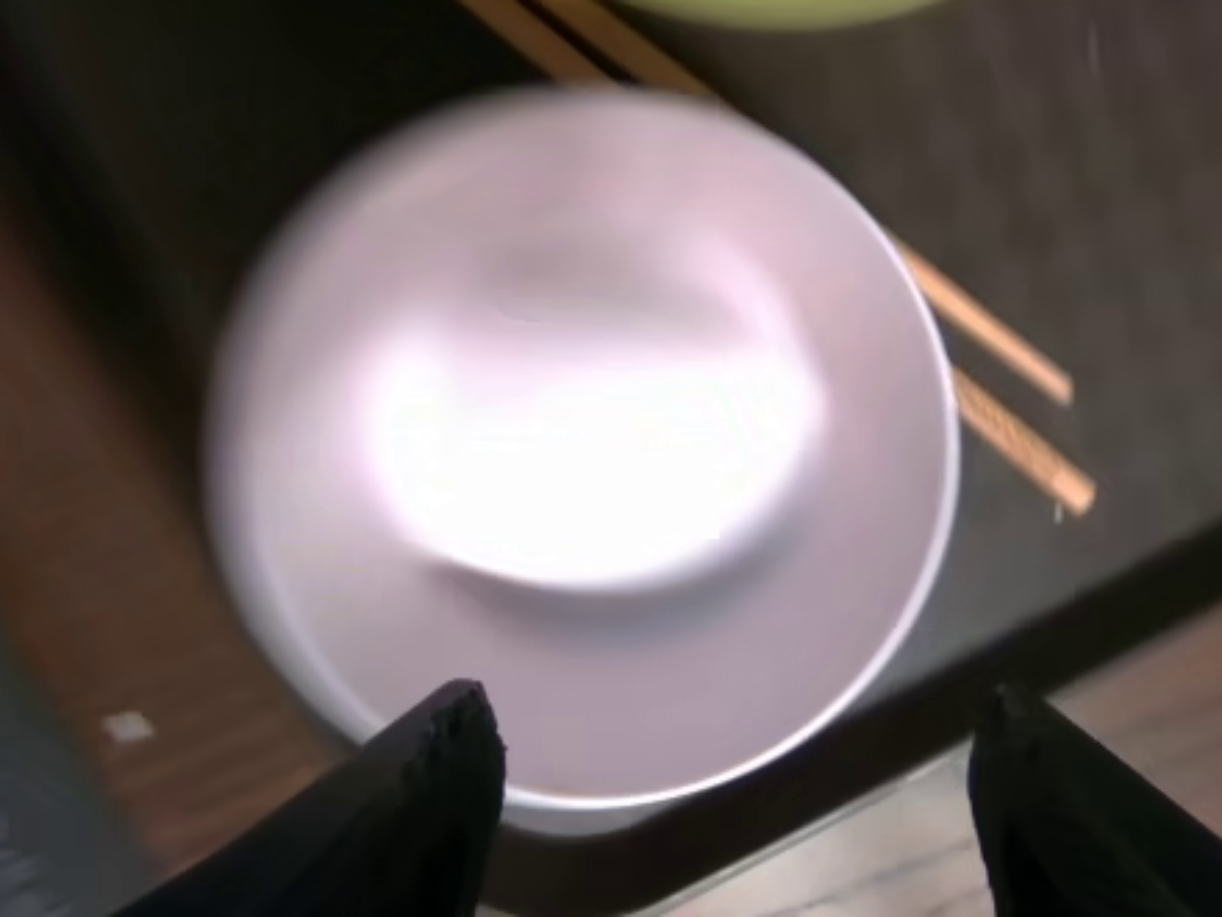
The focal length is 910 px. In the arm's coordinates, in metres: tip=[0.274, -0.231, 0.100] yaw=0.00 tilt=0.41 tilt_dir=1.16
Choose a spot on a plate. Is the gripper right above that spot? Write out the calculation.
Plate: pixel (587, 432)
Where the gripper would land: (638, 533)
Gap right in the image ≈ -0.011 m
Gap up in the image ≈ 0.023 m
Image right, in the arm's axes = (cos(yaw), sin(yaw)) = (cos(0.00), sin(0.00)) = (1.000, 0.000)
Image up, in the arm's axes = (-sin(yaw), cos(yaw)) = (0.000, 1.000)
Move = gap right × image right + gap up × image up = -0.011 × (1.000, 0.000) + 0.023 × (0.000, 1.000) = (-0.011, 0.023) m
Goal = tip + move = (0.274, -0.231) + (-0.011, 0.023) = (0.263, -0.208) m
Length of the move = √((-0.011)² + 0.023²) = 0.025 m
Lined up (within 0.02 m)? 0.025 ≥ 0.02, so no
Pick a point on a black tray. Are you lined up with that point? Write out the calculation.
Black tray: pixel (1198, 165)
Where the gripper would land: (638, 533)
Gap right in the image ≈ 0.130 m
Gap up in the image ≈ 0.086 m
Image right, in the arm's axes = (cos(yaw), sin(yaw)) = (cos(0.00), sin(0.00)) = (1.000, 0.000)
Image up, in the arm's axes = (-sin(yaw), cos(yaw)) = (0.000, 1.000)
Move = gap right × image right + gap up × image up = 0.130 × (1.000, 0.000) + 0.086 × (0.000, 1.000) = (0.130, 0.086) m
Goal = tip + move = (0.274, -0.231) + (0.130, 0.086) = (0.404, -0.145) m
Length of the move = √(0.130² + 0.086²) = 0.156 m
Lined up (within 0.02 m)? 0.156 ≥ 0.02, so no
